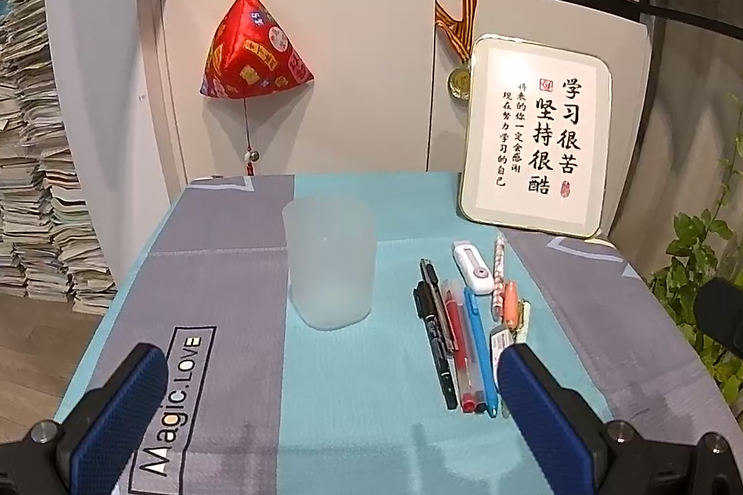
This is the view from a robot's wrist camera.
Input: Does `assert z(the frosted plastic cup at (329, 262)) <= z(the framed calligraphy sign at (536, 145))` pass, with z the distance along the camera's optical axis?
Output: yes
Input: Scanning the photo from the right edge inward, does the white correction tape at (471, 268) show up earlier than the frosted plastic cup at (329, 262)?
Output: yes
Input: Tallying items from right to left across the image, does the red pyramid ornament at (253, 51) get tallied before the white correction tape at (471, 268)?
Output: no
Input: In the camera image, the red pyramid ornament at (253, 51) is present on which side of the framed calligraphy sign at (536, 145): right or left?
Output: left
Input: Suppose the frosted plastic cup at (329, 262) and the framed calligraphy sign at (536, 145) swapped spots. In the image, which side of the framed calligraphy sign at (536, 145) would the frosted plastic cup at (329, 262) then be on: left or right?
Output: right
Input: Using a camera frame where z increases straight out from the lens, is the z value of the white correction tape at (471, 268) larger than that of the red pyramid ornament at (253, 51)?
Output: no
